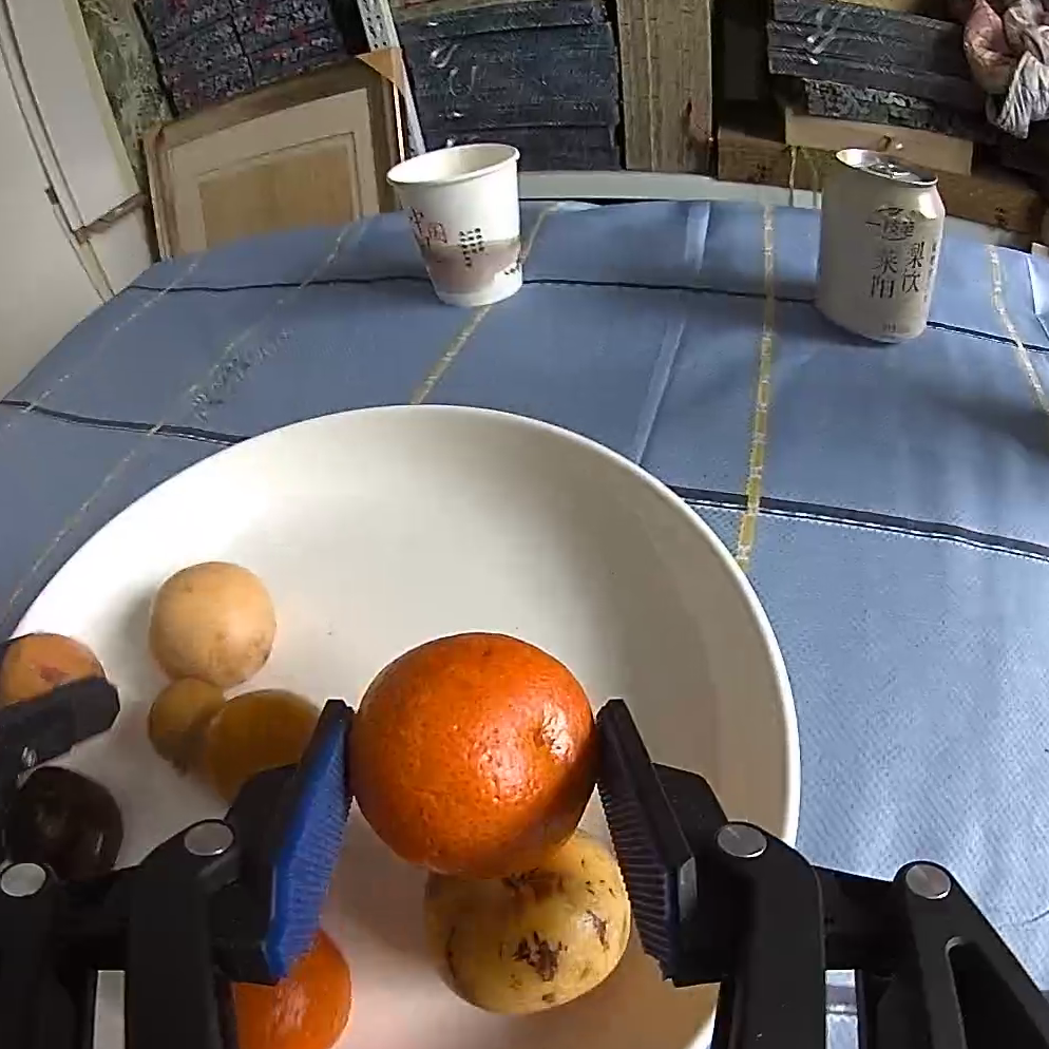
Would a gripper moving from the speckled yellow fruit at (x=254, y=730) to the paper cup need to go rightward in the frame?
yes
If this photo were flipped vertically, which side of the speckled yellow fruit at (x=254, y=730) would the paper cup appear on, left or right?
right
If you rotated this photo by 180 degrees, would the paper cup be the lower of the two, compared with the large orange at (x=472, y=755)?
yes
With equal real widths, which would appear narrower in the image: the large orange at (x=472, y=755) or the paper cup?
the paper cup
